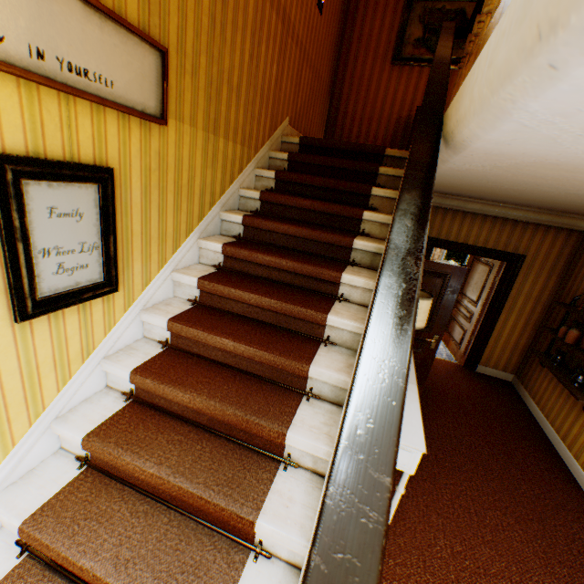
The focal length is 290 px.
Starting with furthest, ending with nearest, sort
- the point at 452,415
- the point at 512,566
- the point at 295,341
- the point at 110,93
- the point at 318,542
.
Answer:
the point at 452,415, the point at 512,566, the point at 295,341, the point at 110,93, the point at 318,542

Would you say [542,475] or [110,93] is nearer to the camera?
[110,93]

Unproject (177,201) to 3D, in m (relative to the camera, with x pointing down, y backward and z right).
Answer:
(-0.70, -2.26, -0.89)

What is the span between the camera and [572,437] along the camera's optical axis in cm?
398

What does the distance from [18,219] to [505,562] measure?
4472 mm

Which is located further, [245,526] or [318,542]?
[245,526]

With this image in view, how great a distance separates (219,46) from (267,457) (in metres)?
2.96

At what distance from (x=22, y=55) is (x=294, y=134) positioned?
346 cm

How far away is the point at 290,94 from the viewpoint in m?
3.74

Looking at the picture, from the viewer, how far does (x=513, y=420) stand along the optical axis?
468 cm

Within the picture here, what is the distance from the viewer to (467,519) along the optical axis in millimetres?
3021

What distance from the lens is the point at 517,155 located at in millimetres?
1323

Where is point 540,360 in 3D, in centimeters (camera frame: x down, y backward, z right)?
(105, -447, 381)

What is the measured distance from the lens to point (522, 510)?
322 cm

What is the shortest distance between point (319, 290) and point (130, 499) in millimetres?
1805

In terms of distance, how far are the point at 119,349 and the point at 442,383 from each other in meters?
5.30

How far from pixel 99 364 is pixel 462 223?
19.1ft

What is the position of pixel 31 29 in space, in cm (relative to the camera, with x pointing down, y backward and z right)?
(-105, -117, -105)

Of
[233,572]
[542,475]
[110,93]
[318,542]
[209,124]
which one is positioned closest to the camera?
[318,542]

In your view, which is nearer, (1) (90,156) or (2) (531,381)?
(1) (90,156)

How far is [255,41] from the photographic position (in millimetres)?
2719

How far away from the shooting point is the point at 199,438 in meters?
1.76

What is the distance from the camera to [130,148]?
5.77 ft
